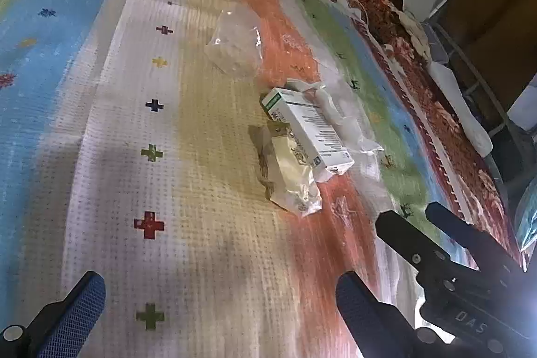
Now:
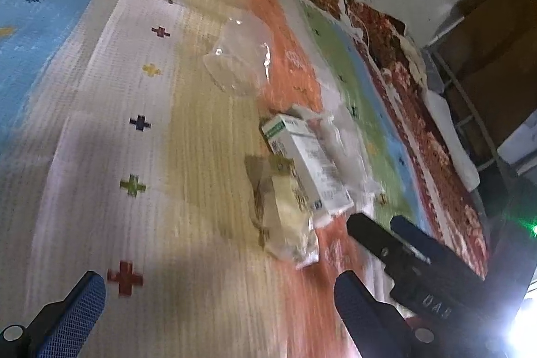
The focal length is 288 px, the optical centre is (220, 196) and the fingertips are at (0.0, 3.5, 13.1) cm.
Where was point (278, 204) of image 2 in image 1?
[279, 161]
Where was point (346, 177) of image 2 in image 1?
[345, 139]
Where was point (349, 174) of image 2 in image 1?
[348, 136]
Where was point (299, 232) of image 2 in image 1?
[299, 183]
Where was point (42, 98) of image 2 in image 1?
[69, 93]
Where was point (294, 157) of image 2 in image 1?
[291, 121]
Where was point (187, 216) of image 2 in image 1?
[199, 175]
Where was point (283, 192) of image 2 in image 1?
[282, 150]
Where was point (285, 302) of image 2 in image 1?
[294, 248]
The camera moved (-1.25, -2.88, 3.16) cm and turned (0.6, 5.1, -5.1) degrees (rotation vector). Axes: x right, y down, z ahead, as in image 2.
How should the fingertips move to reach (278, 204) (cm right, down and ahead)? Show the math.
Same point in image 1: (279, 161)
Lens distortion: small
With the camera's turn undone = (279, 161) rotated by (-0.6, -5.1, 5.1) degrees = (255, 169)
Disparity in y = 169 - 204 = -35 px
Pixels from centre = 169 - 196 = -27 px
Depth = (focal length * move down - pixels from centre * move ahead) / disparity = (288 * (-2.88) - (-27) * 3.16) / (-35) = (-829.44 - (-85.32)) / (-35) = -744.12 / (-35) = 21.3 cm
Right of the camera = (x - centre x) * depth / focal length = (278 - 220) * 21.3 / 288 = 4.3 cm
Down from the camera = (y - centre y) * depth / focal length = (204 - 196) * 21.3 / 288 = 0.6 cm
Offset = (right, down, depth) - fingertips = (4.3, 0.6, 21.3) - (0.0, 3.5, 13.1) = (4.3, -2.9, 8.2) cm
If I closed now, would that point be between the fingertips? no
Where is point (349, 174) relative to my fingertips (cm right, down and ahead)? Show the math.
Same point in image 1: (348, 136)
Lens distortion: noticeable, but triangulation still works here
With the camera's turn undone = (348, 136) rotated by (-0.6, -5.1, 5.1) degrees = (323, 151)
Disparity in x = 323 - 349 = -26 px
Pixels from centre = 323 - 220 = 103 px
Depth = (focal length * move right - pixels from centre * move ahead) / disparity = (288 * (-1.25) - 103 * 3.16) / (-26) = (-360 - 325.48) / (-26) = -685.48 / (-26) = 26.4 cm
Right of the camera: about 12.8 cm
Down from the camera: about -2.2 cm
Offset = (right, down, depth) - fingertips = (12.8, -2.2, 26.4) - (0.0, 3.5, 13.1) = (12.8, -5.7, 13.3) cm
If I closed now, would that point be between the fingertips? no
